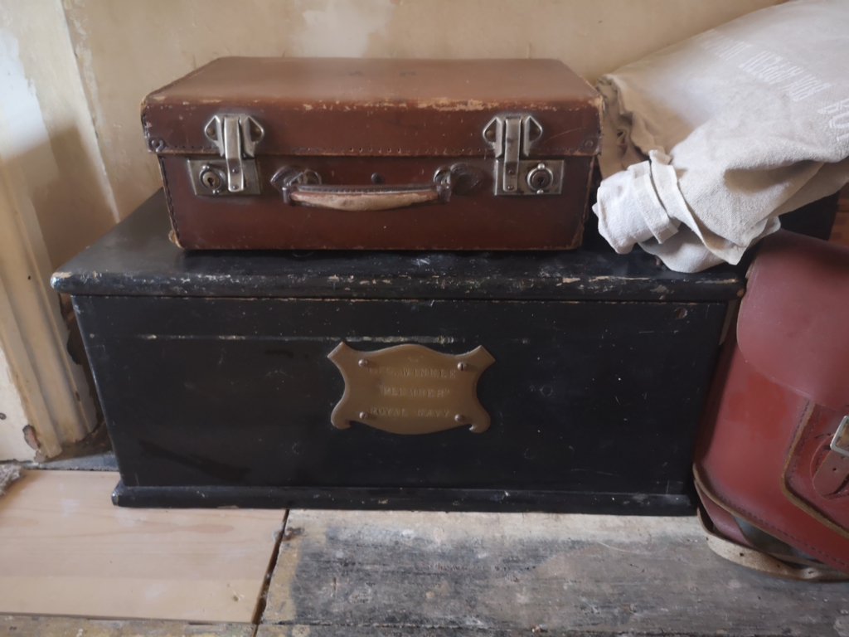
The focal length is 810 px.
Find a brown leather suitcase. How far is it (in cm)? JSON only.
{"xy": [376, 153], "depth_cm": 68.0}
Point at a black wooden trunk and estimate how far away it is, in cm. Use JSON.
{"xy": [278, 383], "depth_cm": 75.2}
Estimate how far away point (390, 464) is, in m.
0.80
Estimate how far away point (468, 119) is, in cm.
66.9
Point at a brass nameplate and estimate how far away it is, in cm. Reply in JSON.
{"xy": [411, 389], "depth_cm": 74.9}
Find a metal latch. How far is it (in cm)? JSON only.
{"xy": [234, 154], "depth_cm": 67.1}
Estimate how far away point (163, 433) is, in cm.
78.1
